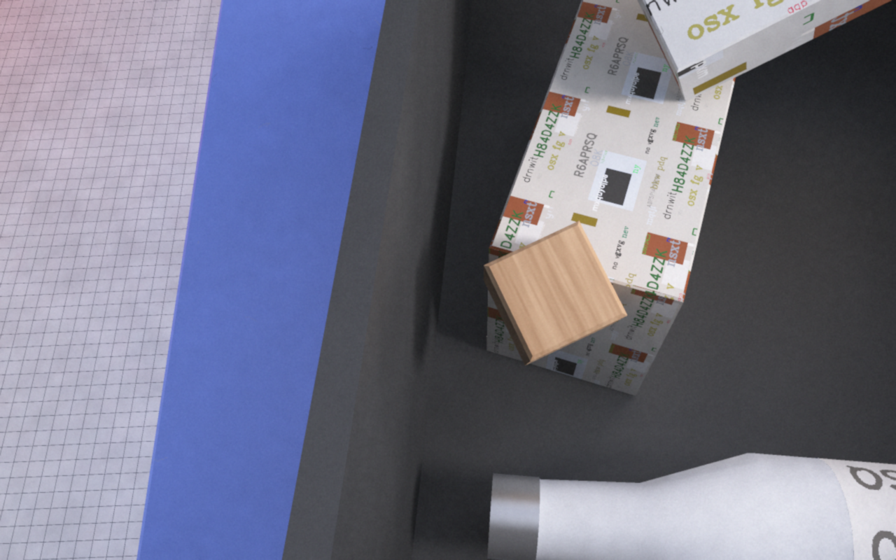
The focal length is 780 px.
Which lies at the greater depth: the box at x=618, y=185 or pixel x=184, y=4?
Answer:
pixel x=184, y=4
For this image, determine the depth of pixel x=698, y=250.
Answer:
roughly 37.1 cm
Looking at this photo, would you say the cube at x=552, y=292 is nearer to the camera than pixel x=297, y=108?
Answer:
yes
